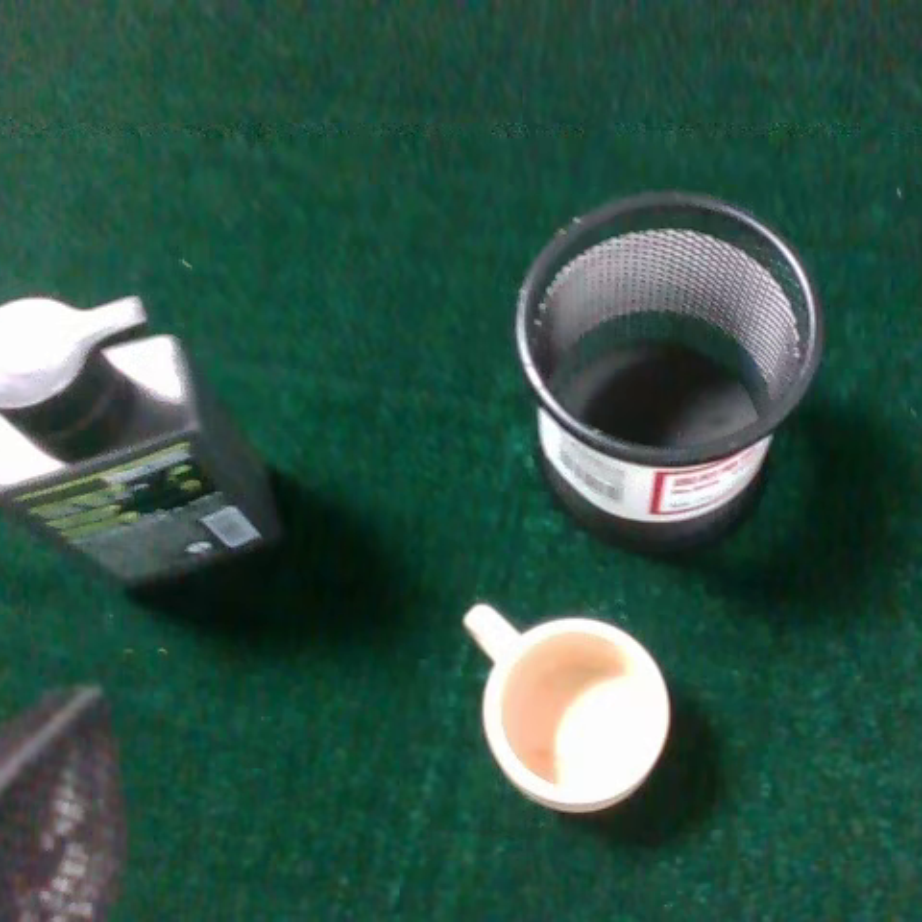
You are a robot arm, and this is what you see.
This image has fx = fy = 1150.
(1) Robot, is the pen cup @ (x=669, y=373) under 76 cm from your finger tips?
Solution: Yes
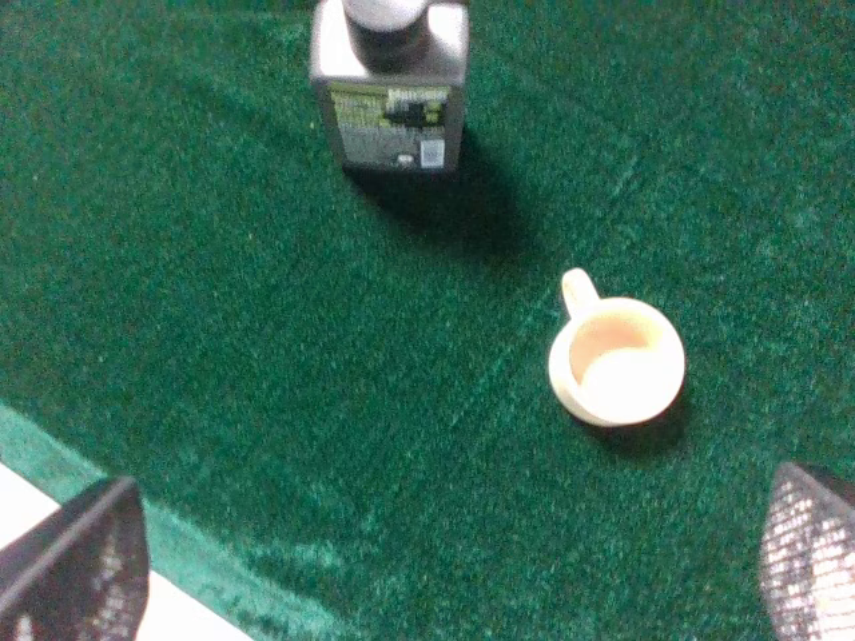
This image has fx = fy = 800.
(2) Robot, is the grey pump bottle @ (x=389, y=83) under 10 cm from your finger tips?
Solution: No
